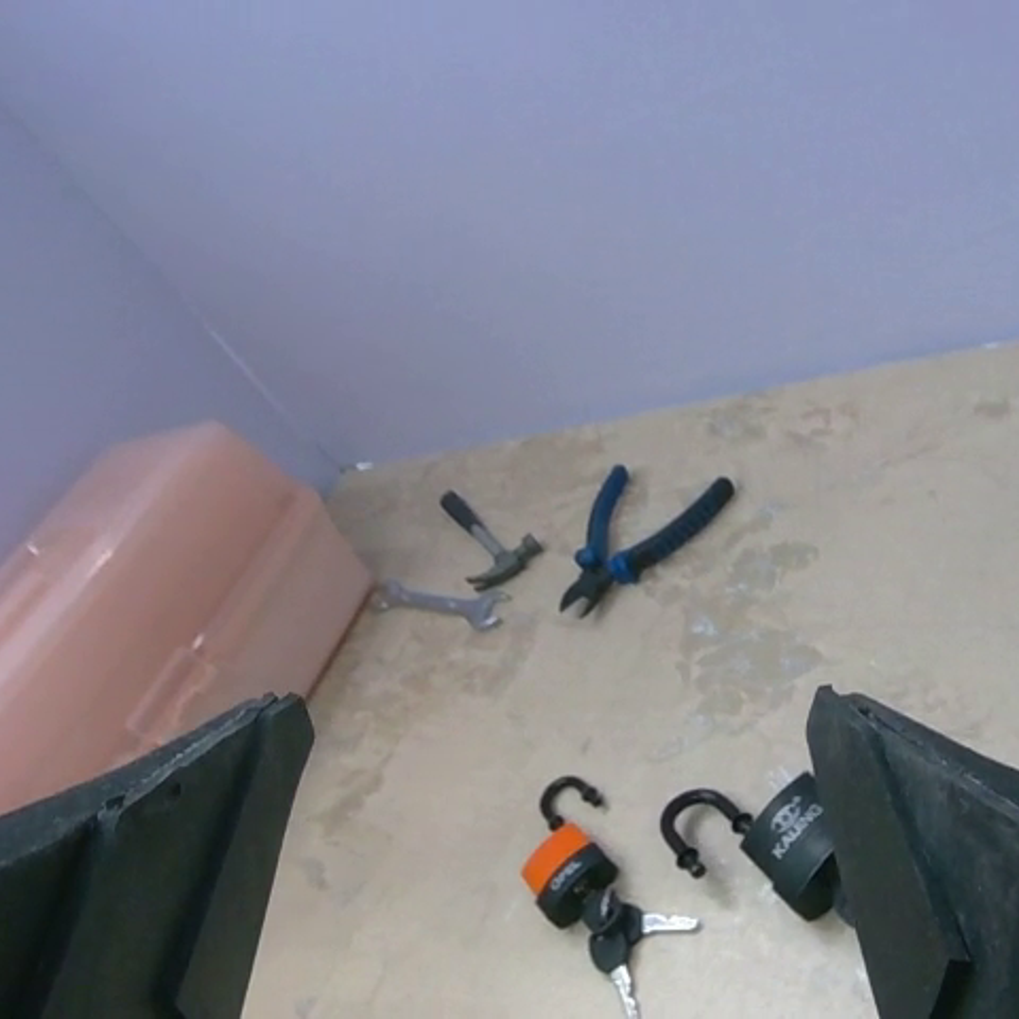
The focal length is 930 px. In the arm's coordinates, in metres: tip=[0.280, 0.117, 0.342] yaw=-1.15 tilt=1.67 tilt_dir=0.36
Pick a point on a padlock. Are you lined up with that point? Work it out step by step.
Padlock: pixel (567, 871)
Spot straight below the gripper: below the picture
Offset right in the picture ≈ -0.179 m
Offset up in the picture ≈ 0.165 m
Picture right, in the arm's axes = (cos(yaw), sin(yaw)) = (cos(-1.15), sin(-1.15)) = (0.408, -0.913)
Picture up, in the arm's axes = (-sin(yaw), cos(yaw)) = (0.913, 0.408)
Move = offset right × picture right + offset up × picture up = -0.179 × (0.408, -0.913) + 0.165 × (0.913, 0.408) = (0.078, 0.231) m
Goal = tip + move = (0.280, 0.117) + (0.078, 0.231) = (0.358, 0.348) m
Distance to move = √(0.078² + 0.231²) = 0.244 m
Lined up (within 0.02 m)? 0.244 ≥ 0.02, so no
